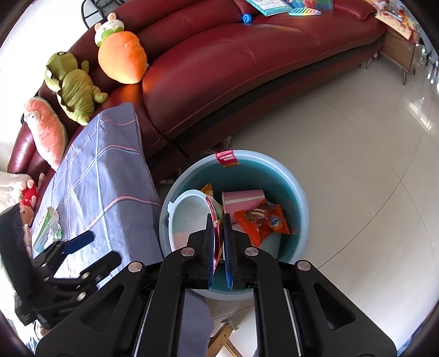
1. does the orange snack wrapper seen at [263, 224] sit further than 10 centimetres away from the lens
yes
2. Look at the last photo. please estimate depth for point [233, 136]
82.2 centimetres
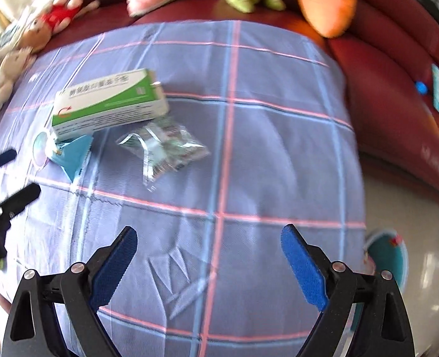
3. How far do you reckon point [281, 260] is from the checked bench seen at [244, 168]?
11.8 centimetres
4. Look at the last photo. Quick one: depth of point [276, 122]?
25.2 centimetres
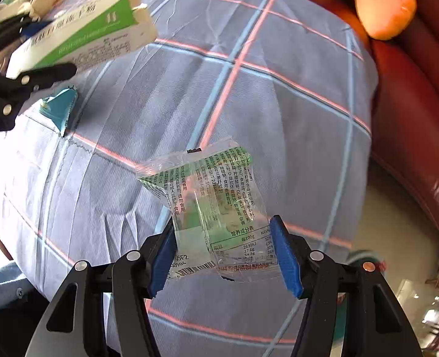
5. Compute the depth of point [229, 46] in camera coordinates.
20.1 centimetres
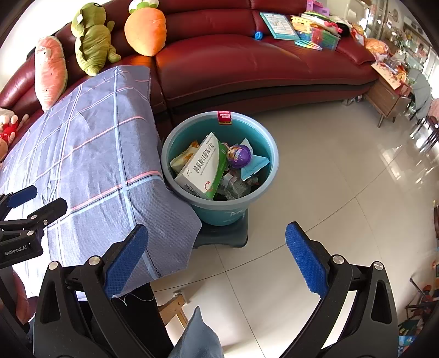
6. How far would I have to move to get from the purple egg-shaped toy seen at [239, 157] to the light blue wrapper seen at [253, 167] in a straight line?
3.5 centimetres
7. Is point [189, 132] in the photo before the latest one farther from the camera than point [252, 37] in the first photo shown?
no
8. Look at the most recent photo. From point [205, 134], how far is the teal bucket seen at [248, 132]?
10.7 centimetres
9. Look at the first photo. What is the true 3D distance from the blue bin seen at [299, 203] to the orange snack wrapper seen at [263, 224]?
9.3 centimetres
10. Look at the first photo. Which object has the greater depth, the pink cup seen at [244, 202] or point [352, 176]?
point [352, 176]
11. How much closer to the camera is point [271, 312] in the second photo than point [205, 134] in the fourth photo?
23.3 centimetres
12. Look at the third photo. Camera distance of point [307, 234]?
18.1 centimetres
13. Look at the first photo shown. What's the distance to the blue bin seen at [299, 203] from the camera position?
21.2 centimetres
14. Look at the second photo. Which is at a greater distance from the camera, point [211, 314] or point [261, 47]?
point [261, 47]
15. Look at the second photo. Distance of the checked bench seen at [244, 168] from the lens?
23.1 centimetres
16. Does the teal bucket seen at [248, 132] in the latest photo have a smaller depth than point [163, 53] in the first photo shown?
yes
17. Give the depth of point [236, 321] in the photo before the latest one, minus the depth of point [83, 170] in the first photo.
-17.4 centimetres
